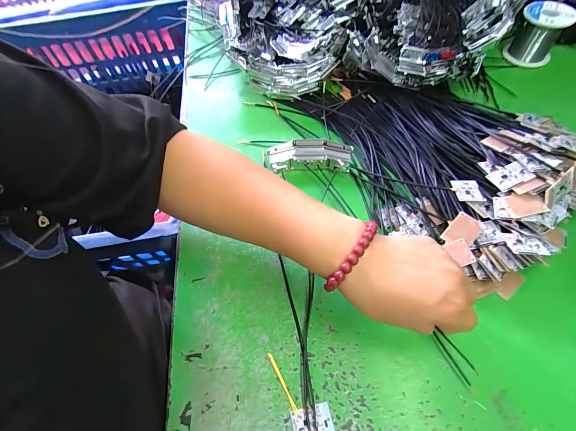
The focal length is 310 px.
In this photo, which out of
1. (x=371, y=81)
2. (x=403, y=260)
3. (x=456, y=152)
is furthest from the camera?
(x=371, y=81)

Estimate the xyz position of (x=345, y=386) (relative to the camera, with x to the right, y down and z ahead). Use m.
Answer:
(0.049, 0.146, 0.261)

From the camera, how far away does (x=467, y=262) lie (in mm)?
285

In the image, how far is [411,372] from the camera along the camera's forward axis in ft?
0.866

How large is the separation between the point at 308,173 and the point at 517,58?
1.229 ft

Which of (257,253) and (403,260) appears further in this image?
(257,253)

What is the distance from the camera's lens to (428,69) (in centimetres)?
38.1

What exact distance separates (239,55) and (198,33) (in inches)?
7.44

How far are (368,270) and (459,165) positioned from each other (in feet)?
0.651

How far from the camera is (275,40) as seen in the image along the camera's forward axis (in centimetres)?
45.3

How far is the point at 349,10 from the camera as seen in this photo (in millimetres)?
411

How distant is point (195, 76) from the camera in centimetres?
50.3

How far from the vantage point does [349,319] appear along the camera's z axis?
289mm

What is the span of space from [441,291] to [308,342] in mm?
128

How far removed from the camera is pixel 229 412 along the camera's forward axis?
258mm

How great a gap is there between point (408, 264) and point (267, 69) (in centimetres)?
34.0

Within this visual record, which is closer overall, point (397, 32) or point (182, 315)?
point (182, 315)

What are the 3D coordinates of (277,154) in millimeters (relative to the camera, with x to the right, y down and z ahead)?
(-13, -74, 376)

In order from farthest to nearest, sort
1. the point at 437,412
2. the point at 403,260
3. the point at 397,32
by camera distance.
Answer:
the point at 397,32 > the point at 437,412 > the point at 403,260

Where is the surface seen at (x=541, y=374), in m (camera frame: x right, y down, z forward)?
(0.215, 0.134, 0.260)

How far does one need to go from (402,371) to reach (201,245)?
231 millimetres

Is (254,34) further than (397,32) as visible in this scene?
Yes

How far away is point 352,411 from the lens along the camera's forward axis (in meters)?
0.252
